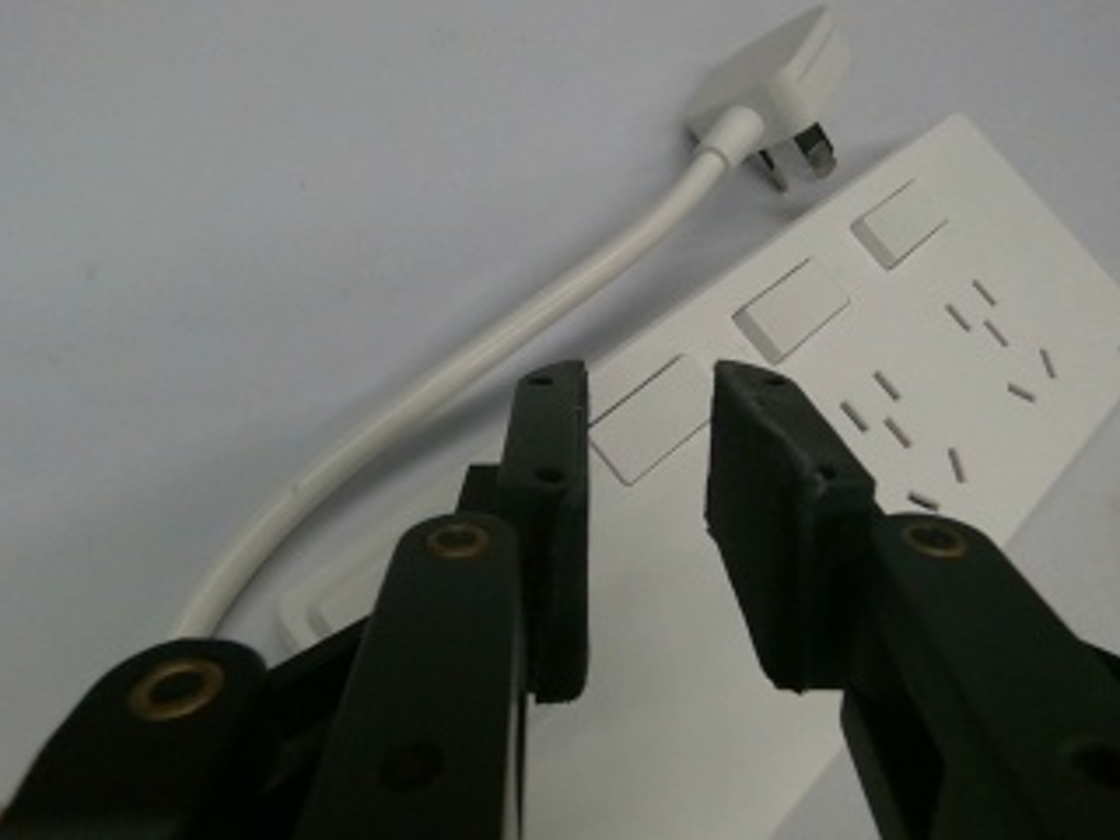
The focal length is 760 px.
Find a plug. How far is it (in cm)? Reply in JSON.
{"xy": [782, 75], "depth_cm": 17.6}
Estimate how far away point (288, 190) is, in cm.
16.9
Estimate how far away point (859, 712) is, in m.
0.08
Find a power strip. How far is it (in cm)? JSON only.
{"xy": [929, 306], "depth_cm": 17.9}
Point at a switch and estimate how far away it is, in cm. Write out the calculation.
Pixel: (803, 302)
Opposite edges: (774, 287), (811, 333)
Apparent size = sqrt((811 - 774)**2 + (333 - 287)**2) = 59 px
True size ~ 1.3 cm
Depth = focal length * true size / apparent size = 760 * 1.3 / 59 = 16.7 cm
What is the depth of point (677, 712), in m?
0.13
